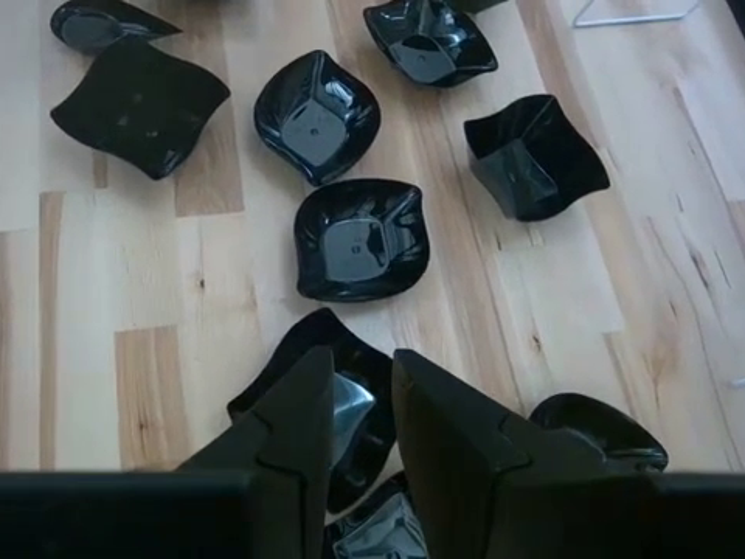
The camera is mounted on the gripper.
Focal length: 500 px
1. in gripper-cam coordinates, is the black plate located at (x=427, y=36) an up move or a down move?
Up.
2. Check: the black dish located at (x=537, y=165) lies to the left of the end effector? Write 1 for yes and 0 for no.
0
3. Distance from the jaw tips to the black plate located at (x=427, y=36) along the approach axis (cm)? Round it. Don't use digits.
Thirty-three centimetres.
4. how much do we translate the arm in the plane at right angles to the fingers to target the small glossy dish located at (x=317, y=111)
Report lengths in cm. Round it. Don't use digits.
Left: one centimetre and up: five centimetres.
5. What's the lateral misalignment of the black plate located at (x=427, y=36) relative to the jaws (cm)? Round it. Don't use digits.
Right: seven centimetres.
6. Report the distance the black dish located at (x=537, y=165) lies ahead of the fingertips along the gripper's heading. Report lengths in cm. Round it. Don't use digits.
Twenty-eight centimetres.
